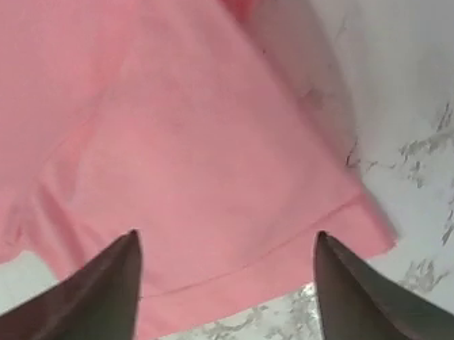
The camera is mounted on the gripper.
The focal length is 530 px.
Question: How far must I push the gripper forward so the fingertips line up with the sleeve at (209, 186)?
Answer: Something like 68 millimetres.

